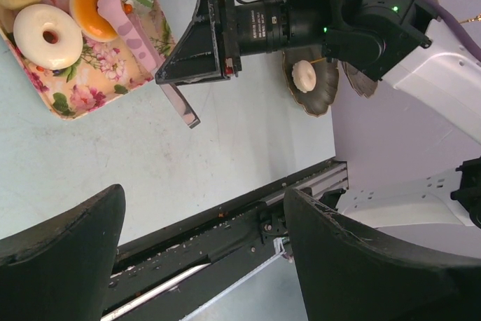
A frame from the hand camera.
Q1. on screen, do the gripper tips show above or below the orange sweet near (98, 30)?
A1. Below.

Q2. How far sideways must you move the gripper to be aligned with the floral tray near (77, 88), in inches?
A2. Left: 6.2 inches.

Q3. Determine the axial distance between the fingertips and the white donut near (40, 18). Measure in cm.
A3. 23.2 centimeters.

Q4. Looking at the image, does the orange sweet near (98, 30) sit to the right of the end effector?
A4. No.

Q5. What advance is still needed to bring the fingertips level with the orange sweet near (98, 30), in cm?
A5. 26.1 centimeters.

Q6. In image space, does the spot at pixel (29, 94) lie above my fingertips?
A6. Yes.

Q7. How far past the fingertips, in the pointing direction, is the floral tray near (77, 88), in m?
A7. 0.222 meters.

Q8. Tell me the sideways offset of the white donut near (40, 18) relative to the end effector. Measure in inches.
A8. Left: 6.8 inches.

